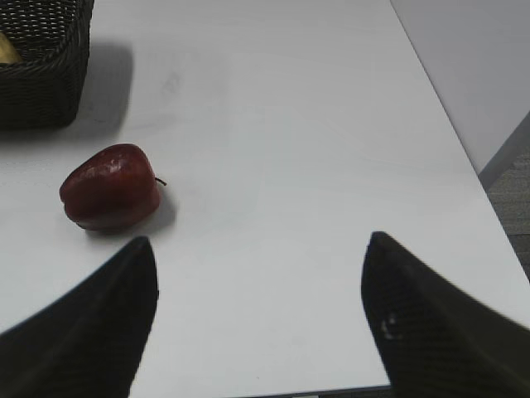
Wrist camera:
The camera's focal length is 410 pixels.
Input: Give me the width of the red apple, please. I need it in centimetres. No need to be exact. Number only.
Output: 8
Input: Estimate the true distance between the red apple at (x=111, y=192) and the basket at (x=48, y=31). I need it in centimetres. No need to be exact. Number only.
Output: 29
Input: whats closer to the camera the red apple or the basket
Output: red apple
